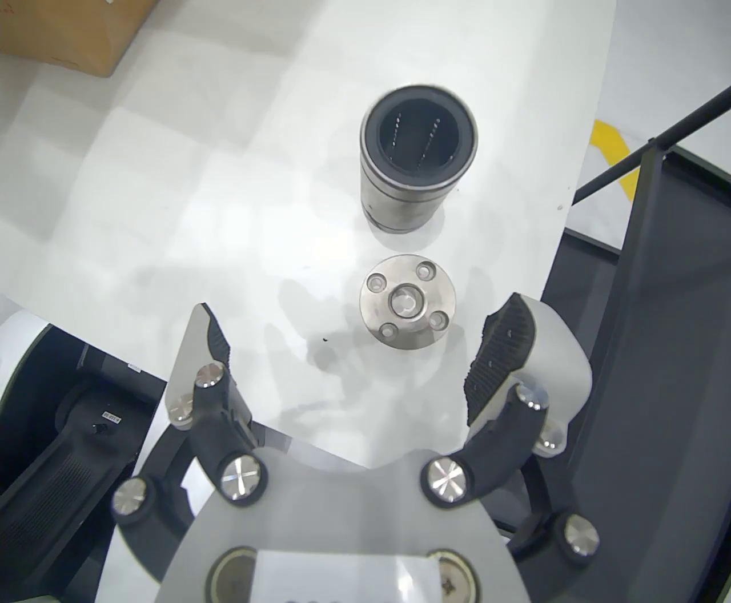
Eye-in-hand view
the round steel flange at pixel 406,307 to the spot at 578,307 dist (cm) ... 70
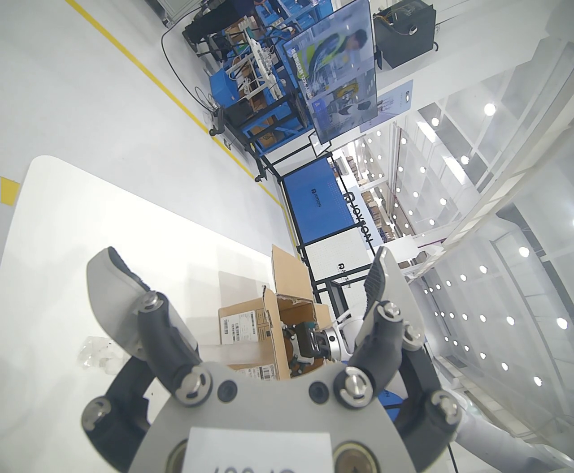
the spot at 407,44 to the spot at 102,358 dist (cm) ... 441
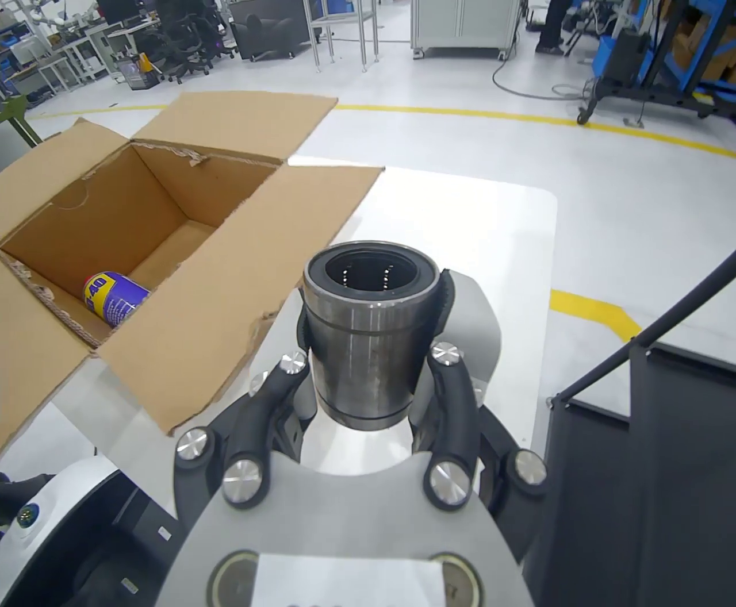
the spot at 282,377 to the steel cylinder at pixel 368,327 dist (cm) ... 3
